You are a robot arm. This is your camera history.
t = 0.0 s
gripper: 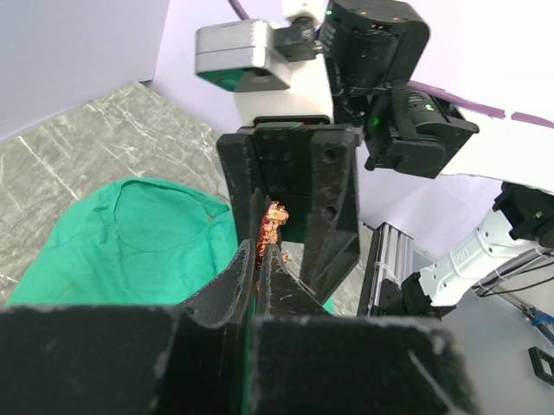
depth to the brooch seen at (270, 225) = 15.2 cm
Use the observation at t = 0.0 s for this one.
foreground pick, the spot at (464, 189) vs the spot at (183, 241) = the spot at (183, 241)
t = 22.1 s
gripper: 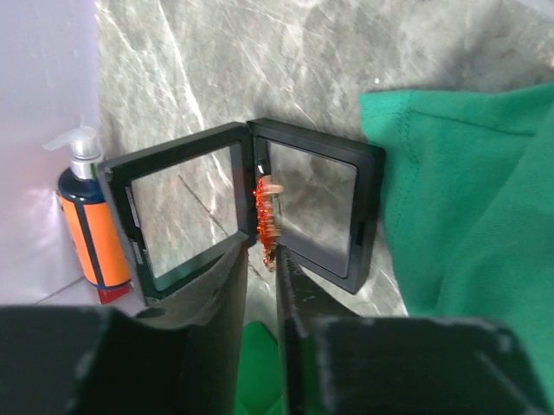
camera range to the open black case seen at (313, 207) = 16.8 cm
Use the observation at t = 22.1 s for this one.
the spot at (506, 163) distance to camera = 9.2 cm
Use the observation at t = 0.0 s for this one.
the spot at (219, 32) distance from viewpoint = 16.4 cm
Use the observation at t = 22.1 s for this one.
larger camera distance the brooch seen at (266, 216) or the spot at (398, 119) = the brooch seen at (266, 216)
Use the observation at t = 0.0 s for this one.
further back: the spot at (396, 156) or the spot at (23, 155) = the spot at (23, 155)
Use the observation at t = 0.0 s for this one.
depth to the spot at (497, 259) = 48.4 cm
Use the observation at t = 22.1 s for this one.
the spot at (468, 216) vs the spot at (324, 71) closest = the spot at (468, 216)
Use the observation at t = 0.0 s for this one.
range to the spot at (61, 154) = 60.9 cm
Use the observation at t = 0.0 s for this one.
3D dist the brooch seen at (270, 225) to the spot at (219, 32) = 9.8 cm
